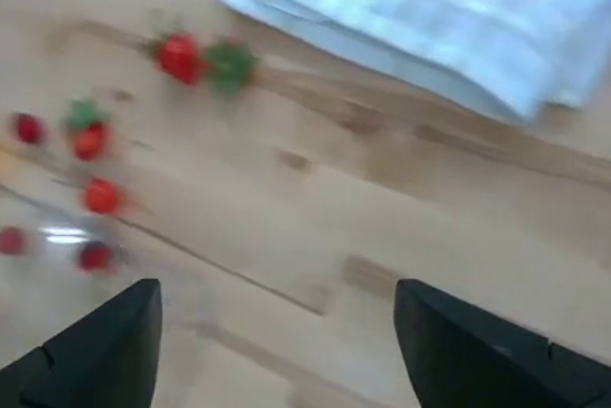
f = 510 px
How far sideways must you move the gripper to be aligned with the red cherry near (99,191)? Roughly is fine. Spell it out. Left: one hundred nine millimetres.
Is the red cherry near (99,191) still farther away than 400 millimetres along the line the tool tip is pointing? No.
